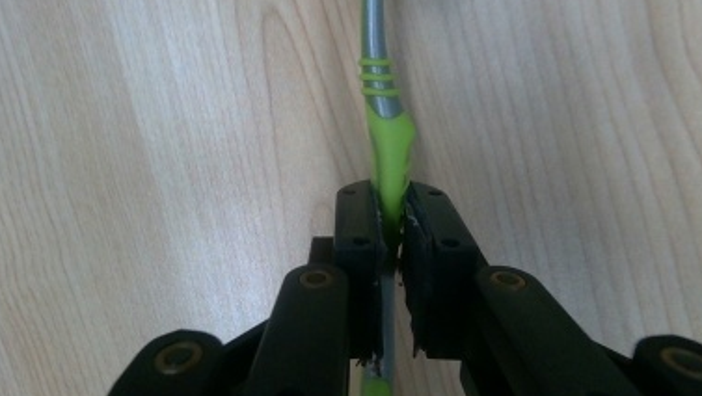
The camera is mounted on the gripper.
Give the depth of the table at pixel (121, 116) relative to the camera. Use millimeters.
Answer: 119 millimeters
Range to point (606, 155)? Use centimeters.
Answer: 12 centimeters
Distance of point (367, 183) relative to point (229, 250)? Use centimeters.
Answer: 5 centimeters
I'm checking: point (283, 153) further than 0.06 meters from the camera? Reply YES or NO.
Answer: YES
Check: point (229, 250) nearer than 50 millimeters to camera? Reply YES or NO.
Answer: NO
